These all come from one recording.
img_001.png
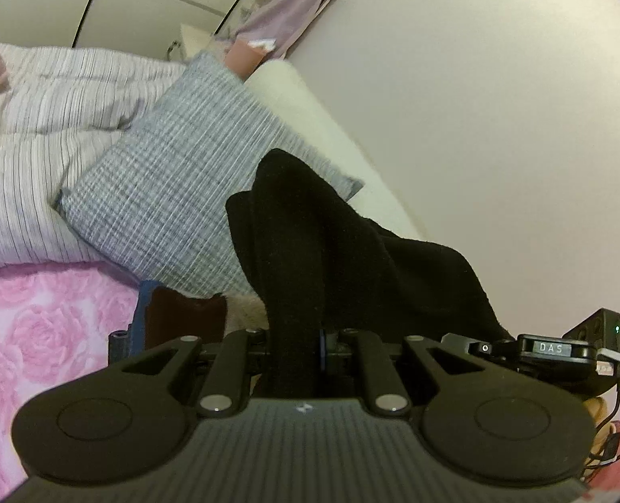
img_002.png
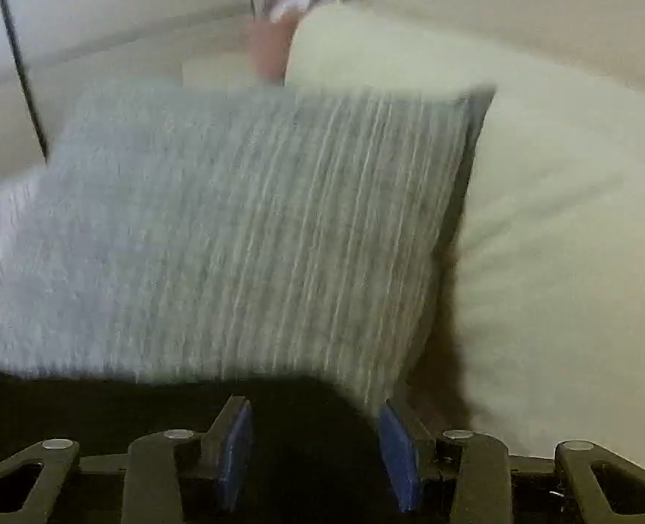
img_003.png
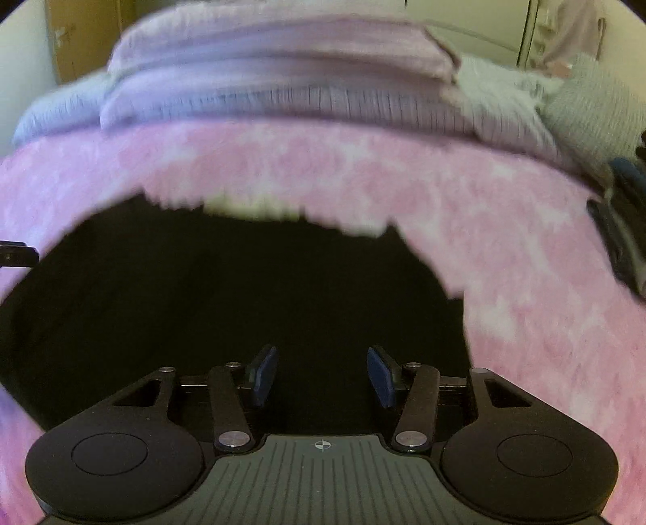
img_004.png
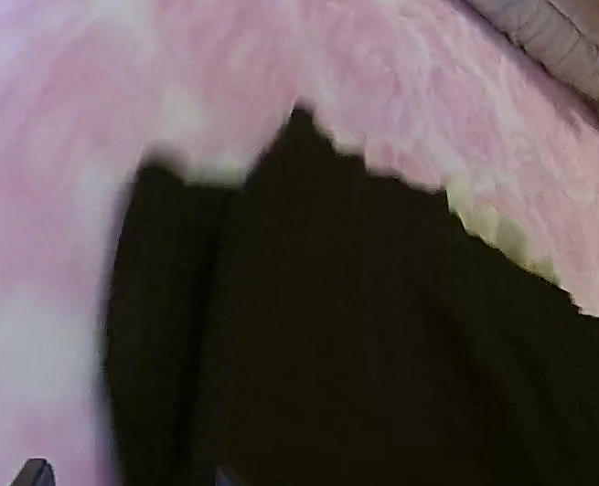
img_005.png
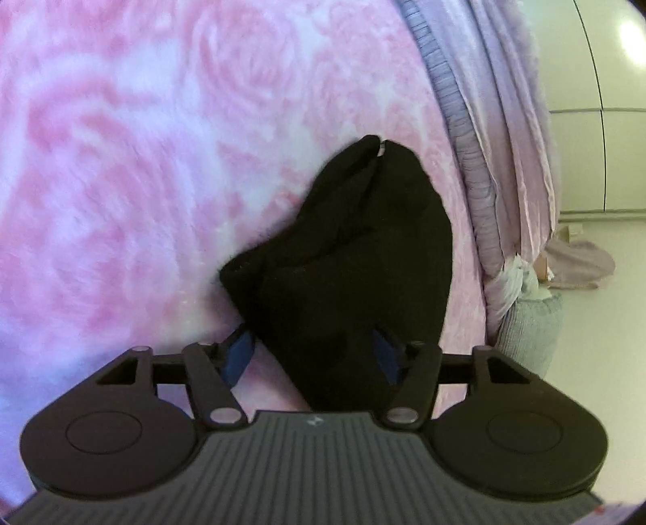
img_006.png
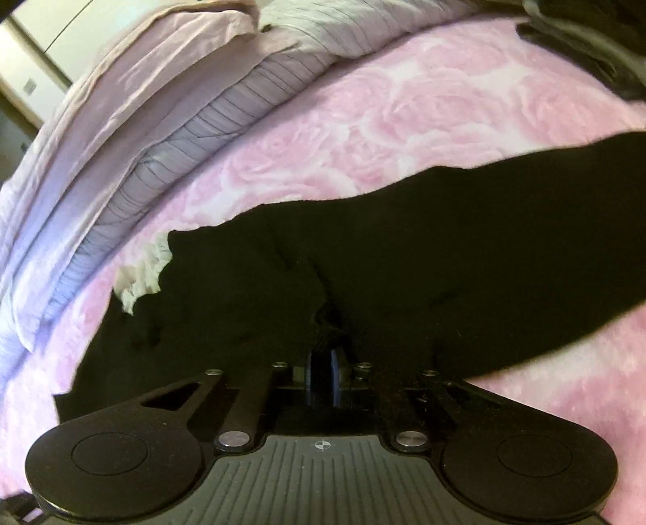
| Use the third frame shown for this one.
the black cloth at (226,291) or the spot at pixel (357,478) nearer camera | The spot at pixel (357,478). |
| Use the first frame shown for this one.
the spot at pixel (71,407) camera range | 1.8 inches. |
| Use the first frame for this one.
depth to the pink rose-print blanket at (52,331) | 11.7 inches. |
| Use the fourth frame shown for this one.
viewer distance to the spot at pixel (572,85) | 30.0 inches. |
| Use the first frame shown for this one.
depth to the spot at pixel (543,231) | 18.2 inches. |
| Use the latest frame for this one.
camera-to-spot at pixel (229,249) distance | 8.4 inches. |
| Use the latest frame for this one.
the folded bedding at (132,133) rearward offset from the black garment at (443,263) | 6.7 inches. |
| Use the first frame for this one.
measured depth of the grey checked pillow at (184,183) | 15.3 inches. |
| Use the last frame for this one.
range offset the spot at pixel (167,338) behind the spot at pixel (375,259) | 2.0 inches. |
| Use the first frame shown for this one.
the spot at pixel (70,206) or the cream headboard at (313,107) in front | The spot at pixel (70,206). |
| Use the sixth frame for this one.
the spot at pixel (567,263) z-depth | 4.3 inches. |
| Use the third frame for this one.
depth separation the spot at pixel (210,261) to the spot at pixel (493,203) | 4.2 inches. |
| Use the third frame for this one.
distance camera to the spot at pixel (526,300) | 9.8 inches. |
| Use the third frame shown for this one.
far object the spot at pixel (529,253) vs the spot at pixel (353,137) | The spot at pixel (353,137). |
